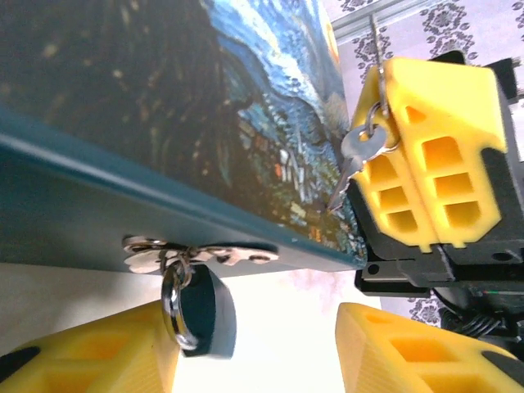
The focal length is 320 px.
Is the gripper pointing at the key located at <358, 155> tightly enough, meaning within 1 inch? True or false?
false
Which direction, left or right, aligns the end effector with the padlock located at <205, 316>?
left
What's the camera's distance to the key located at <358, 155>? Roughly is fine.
roughly 4 inches
